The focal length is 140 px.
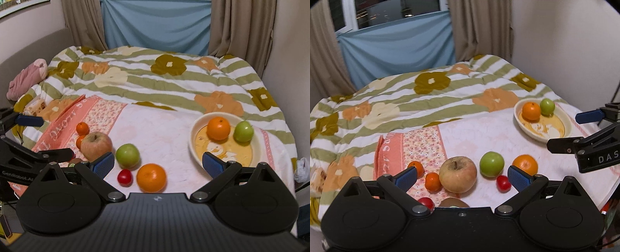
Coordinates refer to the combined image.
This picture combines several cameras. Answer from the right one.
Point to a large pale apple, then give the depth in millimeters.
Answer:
(457,174), 245 millimeters

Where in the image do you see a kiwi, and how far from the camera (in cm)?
(452, 203), 22.9 cm

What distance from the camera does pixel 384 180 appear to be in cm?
8.8

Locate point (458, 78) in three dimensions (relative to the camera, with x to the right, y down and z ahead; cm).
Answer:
(-2.5, -36.8, 90.9)

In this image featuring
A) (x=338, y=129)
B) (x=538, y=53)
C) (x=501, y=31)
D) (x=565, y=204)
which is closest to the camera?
(x=565, y=204)

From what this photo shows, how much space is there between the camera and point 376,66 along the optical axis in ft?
3.83

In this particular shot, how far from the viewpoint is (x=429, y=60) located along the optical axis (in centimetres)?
135.8

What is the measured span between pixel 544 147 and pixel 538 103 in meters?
0.18

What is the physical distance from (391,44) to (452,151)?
135.7cm

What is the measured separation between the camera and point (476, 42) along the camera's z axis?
1.11m

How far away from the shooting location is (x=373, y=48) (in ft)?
3.37

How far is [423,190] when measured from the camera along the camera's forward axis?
284 mm

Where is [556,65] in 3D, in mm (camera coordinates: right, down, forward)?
(765, -561, 899)

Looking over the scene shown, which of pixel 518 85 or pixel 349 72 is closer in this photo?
pixel 518 85

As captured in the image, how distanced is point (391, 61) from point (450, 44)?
2.105 ft

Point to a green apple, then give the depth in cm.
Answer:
(491, 164), 27.9 cm

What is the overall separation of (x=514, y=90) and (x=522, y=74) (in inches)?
10.96

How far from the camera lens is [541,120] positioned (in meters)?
0.41

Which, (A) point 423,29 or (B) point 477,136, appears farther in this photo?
(A) point 423,29

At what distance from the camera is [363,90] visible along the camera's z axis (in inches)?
41.50
